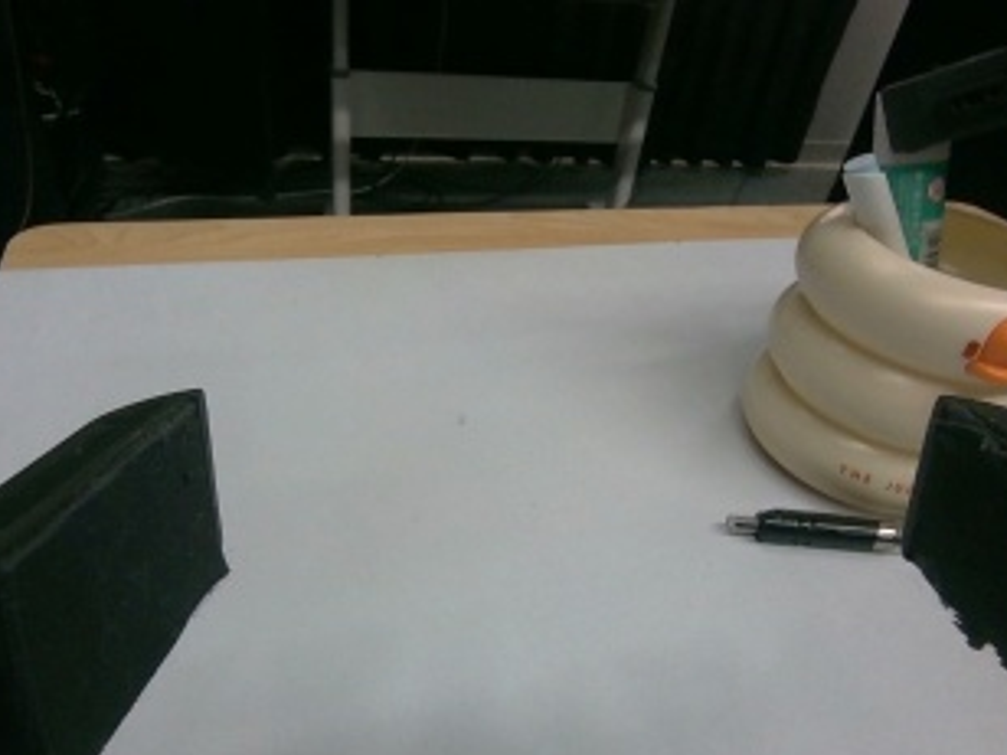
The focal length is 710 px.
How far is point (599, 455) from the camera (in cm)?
29.0
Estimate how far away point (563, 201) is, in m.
2.061
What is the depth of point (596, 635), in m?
0.222
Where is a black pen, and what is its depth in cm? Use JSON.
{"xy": [779, 527], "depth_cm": 25.9}
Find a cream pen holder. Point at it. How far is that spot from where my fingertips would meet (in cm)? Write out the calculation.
Where the fingertips would meet: pixel (554, 440), depth ≈ 11.4 cm
Cream pen holder: pixel (894, 335), depth ≈ 23.7 cm
Forward = object depth − fingertip depth = 23.7 − 11.4 = 12.3 cm
Right of the fingertips ≈ 12.5 cm
Down from the fingertips ≈ -2.7 cm
Total distance = √(forward² + right² + down²) = √(12.3² + 12.5² + (-2.7)²) = 17.7 cm
